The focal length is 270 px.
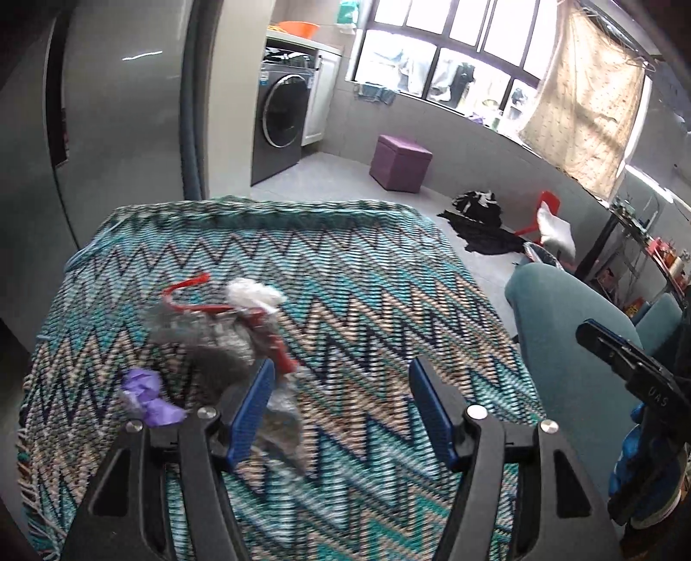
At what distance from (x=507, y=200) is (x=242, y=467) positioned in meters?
2.292

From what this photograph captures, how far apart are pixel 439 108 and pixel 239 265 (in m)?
2.023

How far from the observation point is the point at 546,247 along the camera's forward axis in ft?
4.718

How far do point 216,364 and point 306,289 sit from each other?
13.7 cm

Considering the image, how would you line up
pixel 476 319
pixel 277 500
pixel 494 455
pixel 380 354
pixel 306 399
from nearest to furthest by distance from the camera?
1. pixel 494 455
2. pixel 277 500
3. pixel 306 399
4. pixel 380 354
5. pixel 476 319

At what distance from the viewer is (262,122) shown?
1163mm

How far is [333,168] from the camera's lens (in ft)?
6.108

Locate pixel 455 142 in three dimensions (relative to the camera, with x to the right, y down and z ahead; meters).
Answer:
(0.873, -1.135, 1.662)

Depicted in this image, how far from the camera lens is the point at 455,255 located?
0.409 meters

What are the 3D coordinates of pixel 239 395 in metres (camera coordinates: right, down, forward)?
(-0.036, 0.037, 0.084)

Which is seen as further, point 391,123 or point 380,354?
point 391,123

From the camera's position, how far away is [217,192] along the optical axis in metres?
1.064

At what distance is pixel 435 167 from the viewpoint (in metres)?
1.851

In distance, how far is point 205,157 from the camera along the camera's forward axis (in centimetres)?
88.1

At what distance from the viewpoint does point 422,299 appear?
323 mm

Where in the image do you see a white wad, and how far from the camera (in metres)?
(253,294), 0.217 metres

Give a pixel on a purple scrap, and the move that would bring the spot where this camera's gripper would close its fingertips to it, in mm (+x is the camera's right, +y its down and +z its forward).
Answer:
(149,396), offset (-144, 44, 18)

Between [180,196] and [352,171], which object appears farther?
[352,171]

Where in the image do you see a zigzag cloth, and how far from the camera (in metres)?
(354, 276), 0.328 metres

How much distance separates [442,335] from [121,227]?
1.580 ft
